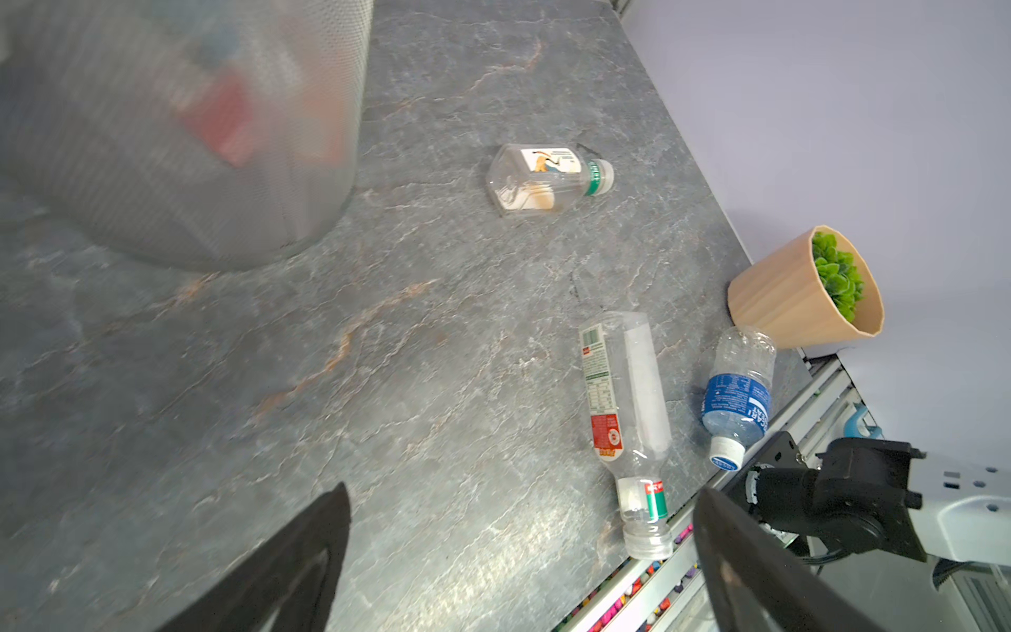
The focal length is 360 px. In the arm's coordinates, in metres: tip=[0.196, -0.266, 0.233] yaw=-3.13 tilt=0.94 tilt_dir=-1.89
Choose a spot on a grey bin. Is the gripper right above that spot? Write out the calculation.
Grey bin: at (180, 112)
Spot straight below the gripper: (395, 489)
Gap right in the picture ≈ -0.126 m
Gap up in the picture ≈ 0.144 m
Picture right, in the arm's axes = (cos(yaw), sin(yaw)) = (cos(-3.13), sin(-3.13)) = (-1.000, -0.012)
Picture up, in the arm's axes = (-sin(yaw), cos(yaw)) = (0.012, -1.000)
Move = gap right * picture right + gap up * picture up = -0.126 * (-1.000, -0.012) + 0.144 * (0.012, -1.000) = (0.128, -0.142) m
Target = tip + move = (0.196, -0.266) + (0.128, -0.142) = (0.324, -0.408) m
Distance to move = sqrt(0.128^2 + (-0.142)^2) = 0.191 m
Lined up (within 0.02 m)? 0.191 >= 0.02, so no
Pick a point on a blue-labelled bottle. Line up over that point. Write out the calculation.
Blue-labelled bottle: at (739, 402)
Spot straight below the gripper: (395, 489)
Gap right in the picture ≈ 0.340 m
Gap up in the picture ≈ 0.073 m
Picture right, in the arm's axes = (cos(yaw), sin(yaw)) = (cos(-3.13), sin(-3.13)) = (-1.000, -0.012)
Picture up, in the arm's axes = (-sin(yaw), cos(yaw)) = (0.012, -1.000)
Move = gap right * picture right + gap up * picture up = 0.340 * (-1.000, -0.012) + 0.073 * (0.012, -1.000) = (-0.339, -0.077) m
Target = tip + move = (0.196, -0.266) + (-0.339, -0.077) = (-0.143, -0.343) m
Distance to move = sqrt((-0.339)^2 + (-0.077)^2) = 0.348 m
Already lined up (within 0.02 m)? 0.348 >= 0.02, so no
